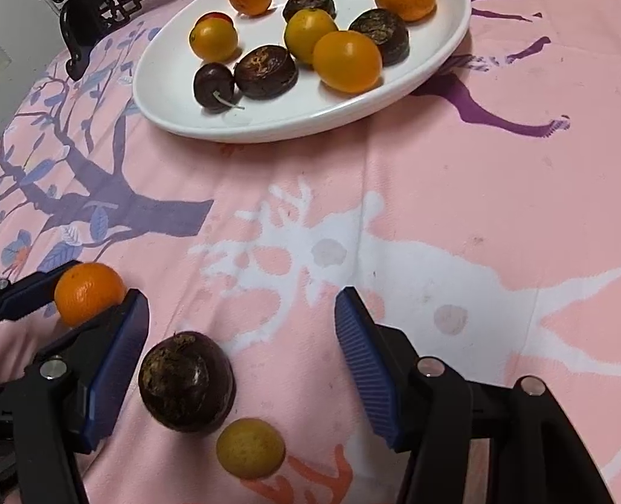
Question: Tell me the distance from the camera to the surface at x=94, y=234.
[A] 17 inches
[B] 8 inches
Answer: B

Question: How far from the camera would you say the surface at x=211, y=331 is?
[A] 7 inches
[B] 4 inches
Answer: A

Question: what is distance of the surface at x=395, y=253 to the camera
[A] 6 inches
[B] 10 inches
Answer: A

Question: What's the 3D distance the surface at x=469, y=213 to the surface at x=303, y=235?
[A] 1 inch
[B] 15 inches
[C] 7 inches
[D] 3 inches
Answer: D

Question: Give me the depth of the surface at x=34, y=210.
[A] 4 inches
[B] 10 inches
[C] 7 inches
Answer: B

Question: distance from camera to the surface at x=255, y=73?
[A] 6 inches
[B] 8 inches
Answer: B

